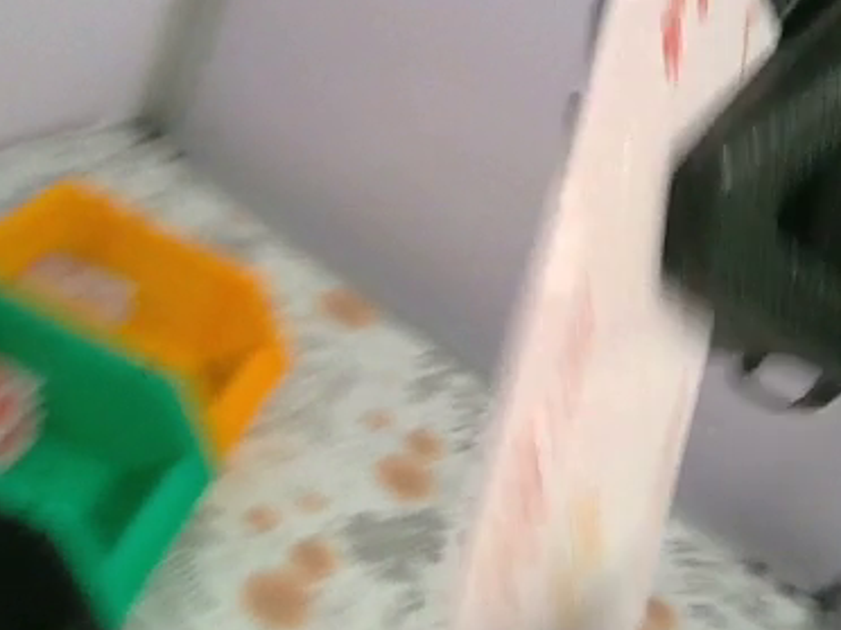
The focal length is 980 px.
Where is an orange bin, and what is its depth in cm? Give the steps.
Pixel: (143, 285)
Endpoints: (23, 207), (271, 392)
Size in the image = sqrt((271 - 23)^2 + (392 - 207)^2) = 309 px
Physical size: about 18.4 cm
Depth = focal length * physical size / size in the image = 980 * 18.4 / 309 = 58.4 cm
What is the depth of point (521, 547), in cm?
9.4
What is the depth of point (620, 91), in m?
0.09
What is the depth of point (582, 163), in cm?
9.0
